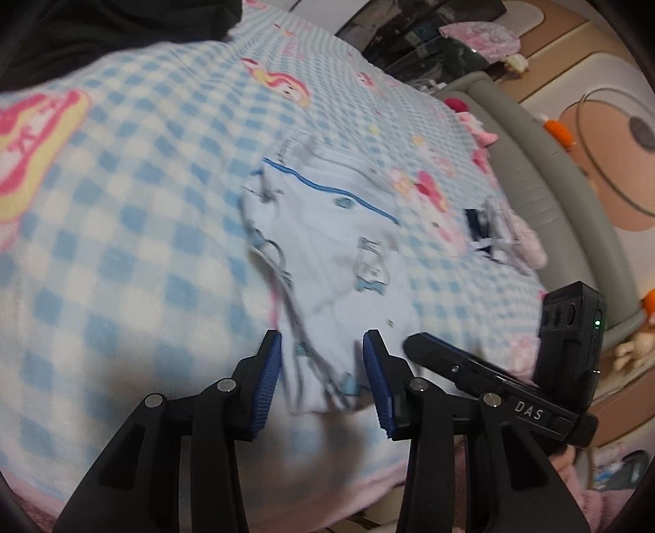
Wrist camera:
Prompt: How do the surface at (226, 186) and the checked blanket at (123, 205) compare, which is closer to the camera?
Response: the checked blanket at (123, 205)

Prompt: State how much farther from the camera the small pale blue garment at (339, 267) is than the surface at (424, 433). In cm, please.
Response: 8.8 cm

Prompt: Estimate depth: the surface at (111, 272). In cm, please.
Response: 7.3 cm

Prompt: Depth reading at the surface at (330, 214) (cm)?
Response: 15.1 cm

